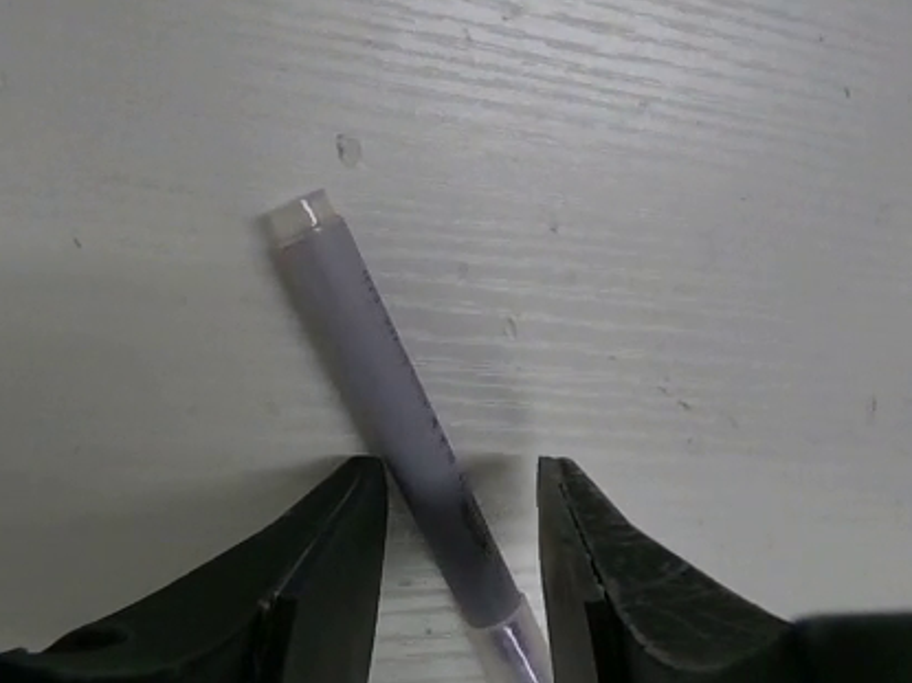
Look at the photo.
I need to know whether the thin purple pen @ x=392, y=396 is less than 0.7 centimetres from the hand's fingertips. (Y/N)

N.

